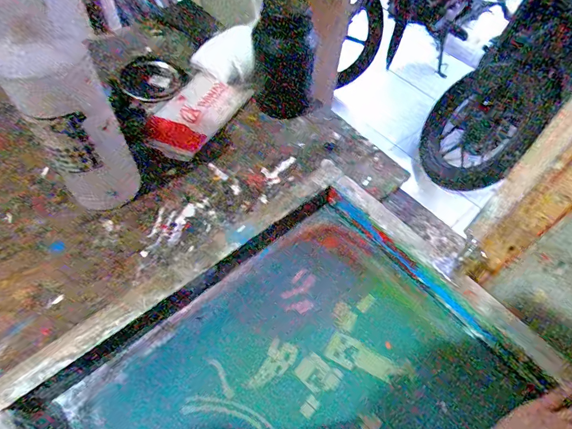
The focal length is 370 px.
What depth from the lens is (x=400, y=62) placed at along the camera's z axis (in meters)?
2.034

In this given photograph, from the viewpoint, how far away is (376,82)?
1.650 meters

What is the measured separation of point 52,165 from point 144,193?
11.5cm

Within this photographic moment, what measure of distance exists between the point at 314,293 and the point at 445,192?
108.1cm

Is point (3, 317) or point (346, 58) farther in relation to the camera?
point (346, 58)

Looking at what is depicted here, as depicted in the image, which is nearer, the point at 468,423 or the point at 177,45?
the point at 468,423

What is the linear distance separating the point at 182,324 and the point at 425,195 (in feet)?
3.968

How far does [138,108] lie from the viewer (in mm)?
587

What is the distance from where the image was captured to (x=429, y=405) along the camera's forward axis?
1.207 ft

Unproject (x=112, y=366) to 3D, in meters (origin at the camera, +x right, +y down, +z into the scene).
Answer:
(-0.175, 0.154, 0.387)

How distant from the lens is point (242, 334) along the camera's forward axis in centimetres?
41.3

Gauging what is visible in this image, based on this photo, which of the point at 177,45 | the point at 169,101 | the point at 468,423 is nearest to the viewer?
the point at 468,423

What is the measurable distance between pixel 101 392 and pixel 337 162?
0.414m

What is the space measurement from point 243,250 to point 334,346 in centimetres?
15.2

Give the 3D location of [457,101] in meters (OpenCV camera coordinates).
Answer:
(0.648, -0.428, 1.357)

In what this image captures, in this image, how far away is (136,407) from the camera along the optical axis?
36.6cm

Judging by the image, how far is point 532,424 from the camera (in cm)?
33.4

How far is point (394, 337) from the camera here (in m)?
0.412

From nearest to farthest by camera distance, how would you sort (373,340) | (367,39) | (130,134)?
1. (373,340)
2. (130,134)
3. (367,39)

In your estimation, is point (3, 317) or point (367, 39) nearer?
point (3, 317)

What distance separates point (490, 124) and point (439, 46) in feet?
2.573

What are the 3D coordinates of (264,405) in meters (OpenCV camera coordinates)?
(-0.021, 0.191, 0.373)

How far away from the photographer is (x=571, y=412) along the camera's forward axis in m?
0.329
